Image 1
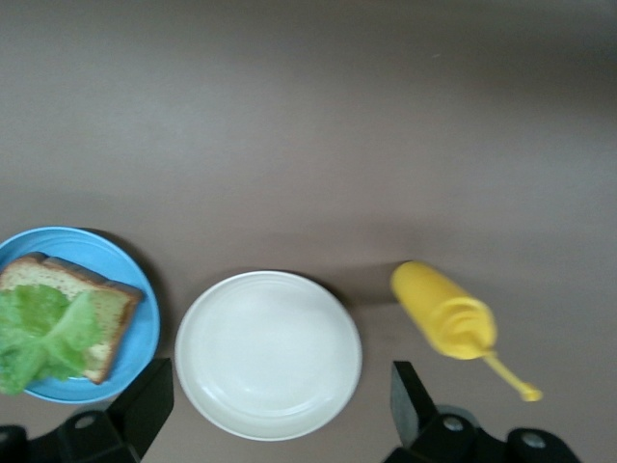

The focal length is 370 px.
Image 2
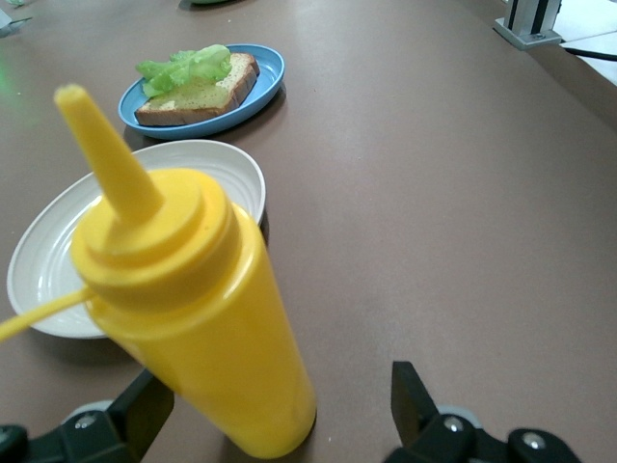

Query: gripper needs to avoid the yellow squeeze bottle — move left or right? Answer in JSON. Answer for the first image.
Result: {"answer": "left"}
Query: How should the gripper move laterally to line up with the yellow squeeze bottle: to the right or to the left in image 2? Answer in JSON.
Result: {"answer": "left"}
